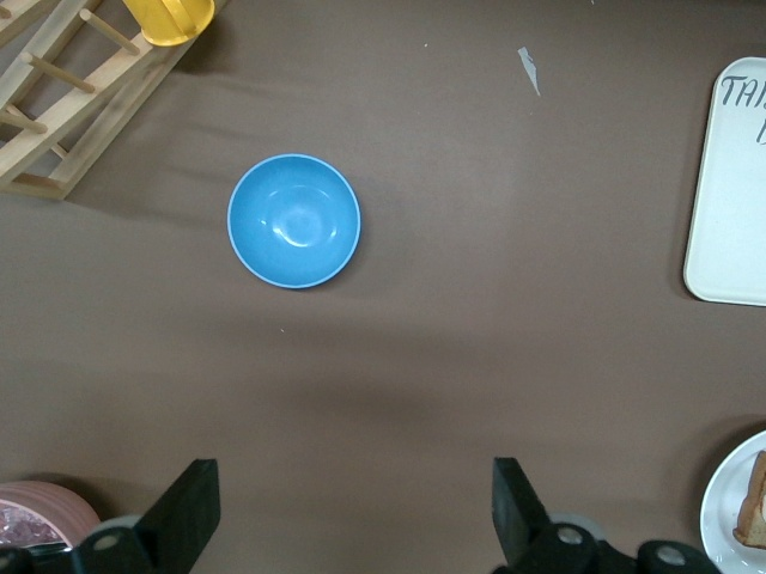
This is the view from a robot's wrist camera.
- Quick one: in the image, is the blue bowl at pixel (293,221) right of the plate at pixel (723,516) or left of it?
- left
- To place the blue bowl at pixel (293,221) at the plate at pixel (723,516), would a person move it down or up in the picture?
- down
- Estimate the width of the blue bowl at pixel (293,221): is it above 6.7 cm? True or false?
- true
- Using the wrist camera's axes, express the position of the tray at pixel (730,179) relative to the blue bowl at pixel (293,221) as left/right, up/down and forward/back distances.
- 48.4 cm right, 4.9 cm up and 0.9 cm forward
